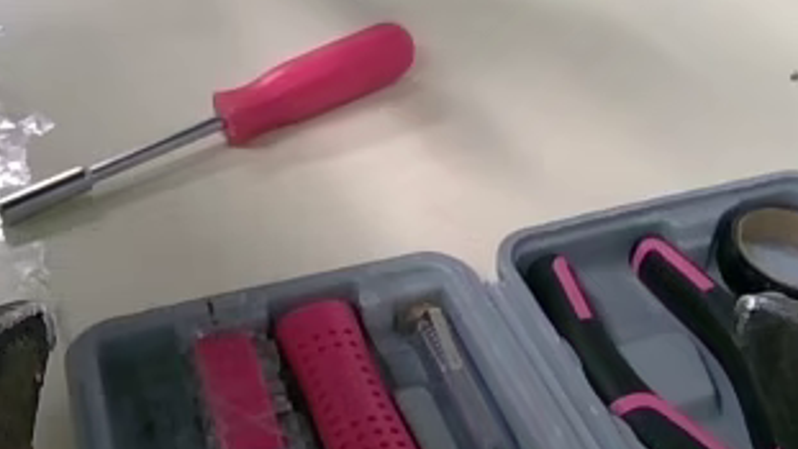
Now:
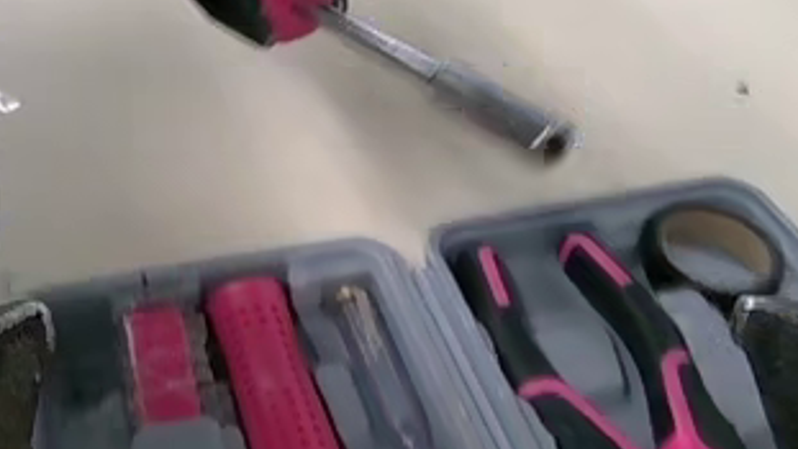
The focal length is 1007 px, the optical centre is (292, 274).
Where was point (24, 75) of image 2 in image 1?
[55, 96]
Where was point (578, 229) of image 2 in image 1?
[651, 232]
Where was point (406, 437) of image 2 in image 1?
out of view
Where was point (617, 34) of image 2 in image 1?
[661, 26]
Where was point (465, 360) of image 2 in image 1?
[553, 377]
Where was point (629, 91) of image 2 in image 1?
[681, 84]
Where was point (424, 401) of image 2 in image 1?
[514, 423]
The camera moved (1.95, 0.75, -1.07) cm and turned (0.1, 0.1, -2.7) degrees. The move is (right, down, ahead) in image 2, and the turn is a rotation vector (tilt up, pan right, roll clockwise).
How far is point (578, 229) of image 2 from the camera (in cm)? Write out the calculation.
In image 1: (651, 232)
Lens distortion: small
With the camera's turn undone = (651, 232) rotated by (-0.1, -0.1, 2.7) degrees = (651, 251)
Disparity in x = 651 - 578 = 73 px
Pixels from centre = 651 - 292 = 359 px
Depth = (focal length * move right - pixels from centre * move ahead) / disparity = (1007 * 1.95 - 359 * (-1.07)) / 73 = (1963.65 - (-384.13)) / 73 = 2347.78 / 73 = 32.2 cm
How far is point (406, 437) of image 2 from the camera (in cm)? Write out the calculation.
In image 1: out of view, so can't triangulate
Depth ≈ 26.0 cm
